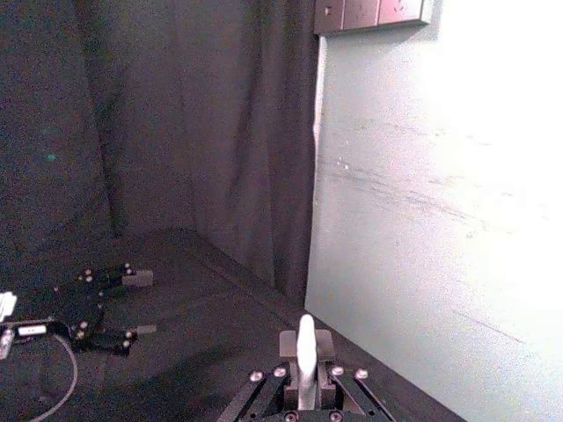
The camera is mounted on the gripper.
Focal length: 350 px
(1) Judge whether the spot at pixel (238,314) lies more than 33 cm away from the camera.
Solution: yes
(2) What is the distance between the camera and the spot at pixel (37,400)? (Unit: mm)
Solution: Looks like 370 mm.
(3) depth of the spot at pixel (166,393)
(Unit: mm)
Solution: Roughly 398 mm.
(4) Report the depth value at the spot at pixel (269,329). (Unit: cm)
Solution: Depth: 51.6 cm.
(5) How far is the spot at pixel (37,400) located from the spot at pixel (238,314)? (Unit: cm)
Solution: Roughly 26.6 cm in a straight line.
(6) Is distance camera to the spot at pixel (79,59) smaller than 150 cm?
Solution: yes
